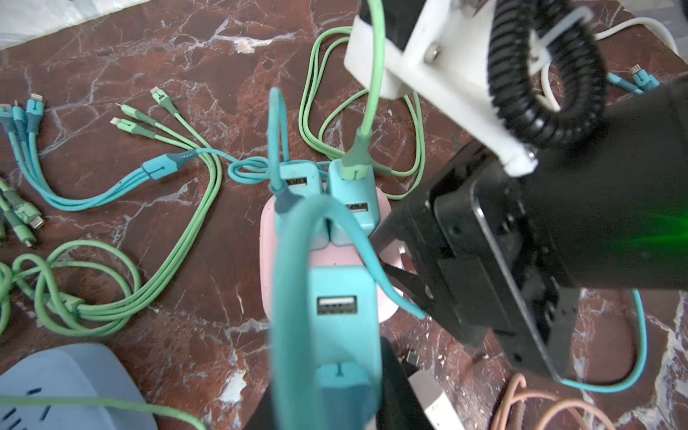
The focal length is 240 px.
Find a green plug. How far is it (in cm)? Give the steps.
Location: (357, 162)
Edge pixels: (347, 151), (372, 164)
Apparent size = √((372 − 347)² + (164 − 151)²) = 28 px
Physical size ≈ 1.4 cm
Distance from the camera = focal length × physical size / apparent size = 240 × 1.4 / 28 = 12.0 cm
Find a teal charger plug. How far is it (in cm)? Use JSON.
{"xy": [354, 191], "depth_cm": 13.3}
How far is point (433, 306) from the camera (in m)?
0.11
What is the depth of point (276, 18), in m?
0.27
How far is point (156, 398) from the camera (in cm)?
16.7
